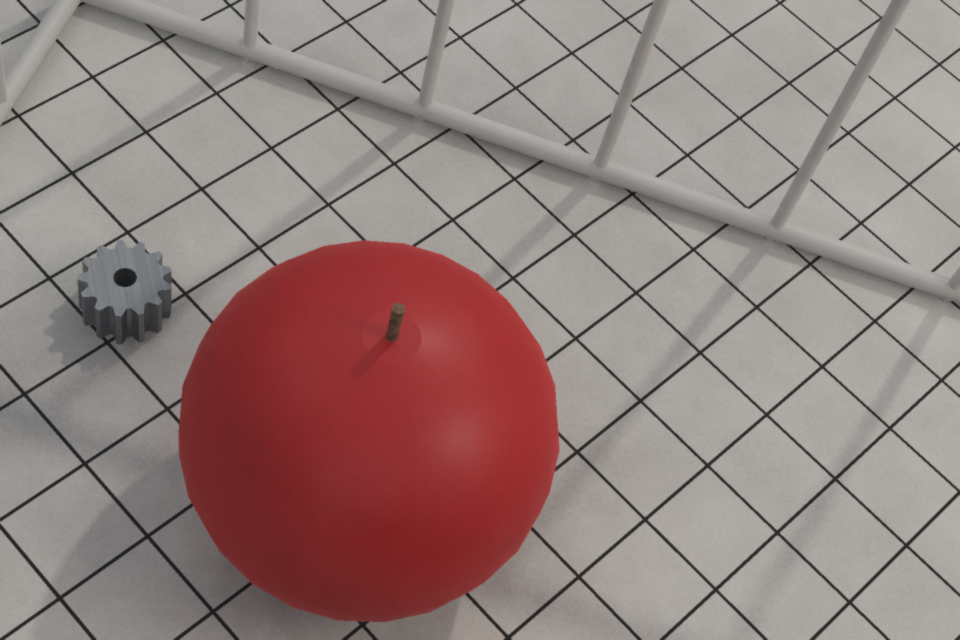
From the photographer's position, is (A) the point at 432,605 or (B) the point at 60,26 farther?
(B) the point at 60,26

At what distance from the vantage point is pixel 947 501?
39.5cm

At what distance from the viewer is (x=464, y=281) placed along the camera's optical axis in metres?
0.322

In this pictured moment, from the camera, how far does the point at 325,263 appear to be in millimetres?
318

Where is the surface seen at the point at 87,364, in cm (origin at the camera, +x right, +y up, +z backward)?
(-9.5, -1.1, -37.4)

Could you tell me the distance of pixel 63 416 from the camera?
0.365 meters

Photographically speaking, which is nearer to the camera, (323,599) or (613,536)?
(323,599)

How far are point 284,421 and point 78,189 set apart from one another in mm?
134

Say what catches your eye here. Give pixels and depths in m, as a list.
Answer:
- gear [125,292]: 0.372 m

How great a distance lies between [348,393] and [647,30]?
138 millimetres

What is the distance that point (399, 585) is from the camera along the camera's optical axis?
1.007 ft

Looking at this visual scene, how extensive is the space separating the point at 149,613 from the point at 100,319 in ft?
0.240

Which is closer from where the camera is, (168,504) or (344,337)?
(344,337)

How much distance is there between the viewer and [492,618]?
0.356 metres

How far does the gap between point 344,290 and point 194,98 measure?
13.7 centimetres

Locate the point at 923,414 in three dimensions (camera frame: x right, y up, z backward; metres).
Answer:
(0.117, -0.025, -0.409)

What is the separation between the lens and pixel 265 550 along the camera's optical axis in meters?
0.306

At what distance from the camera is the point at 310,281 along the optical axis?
313mm
